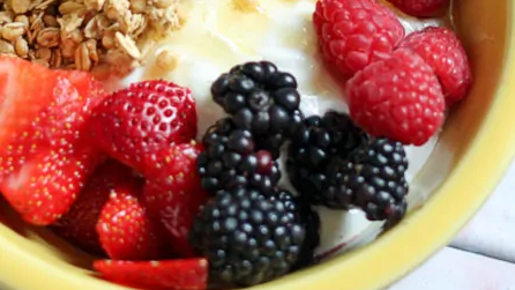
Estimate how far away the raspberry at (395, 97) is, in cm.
29.7
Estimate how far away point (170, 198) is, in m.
0.296
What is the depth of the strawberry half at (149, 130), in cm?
30.5
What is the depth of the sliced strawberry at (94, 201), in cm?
31.3
